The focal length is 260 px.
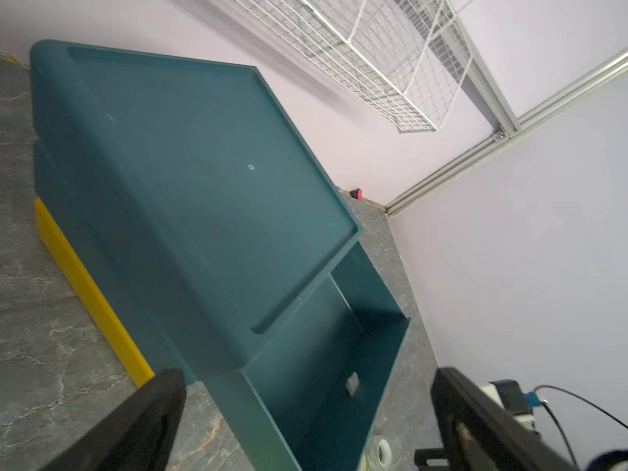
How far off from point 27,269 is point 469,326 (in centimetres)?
87.1

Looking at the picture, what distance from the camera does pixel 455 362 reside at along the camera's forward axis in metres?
0.739

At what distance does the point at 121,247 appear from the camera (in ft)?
0.543

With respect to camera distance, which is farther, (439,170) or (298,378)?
(439,170)

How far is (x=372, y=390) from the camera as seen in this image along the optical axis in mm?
223

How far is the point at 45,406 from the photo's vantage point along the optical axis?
230 millimetres

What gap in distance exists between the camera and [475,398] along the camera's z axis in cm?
7.9

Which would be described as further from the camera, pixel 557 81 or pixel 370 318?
pixel 557 81

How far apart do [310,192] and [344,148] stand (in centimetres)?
45.6

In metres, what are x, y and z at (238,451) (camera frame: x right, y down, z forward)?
(-0.091, 0.244, 0.319)

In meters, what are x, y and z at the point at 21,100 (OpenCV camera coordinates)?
(-0.368, -0.158, 0.315)

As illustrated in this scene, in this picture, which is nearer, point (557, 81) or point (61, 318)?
point (61, 318)

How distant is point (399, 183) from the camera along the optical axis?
0.854m

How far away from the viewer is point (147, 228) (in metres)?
0.141

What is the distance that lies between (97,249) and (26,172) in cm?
21.2

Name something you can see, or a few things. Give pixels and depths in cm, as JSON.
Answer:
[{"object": "yellow strip", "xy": [86, 285], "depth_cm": 23.5}]

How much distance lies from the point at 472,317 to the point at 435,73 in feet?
1.884

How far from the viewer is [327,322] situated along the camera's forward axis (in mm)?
293
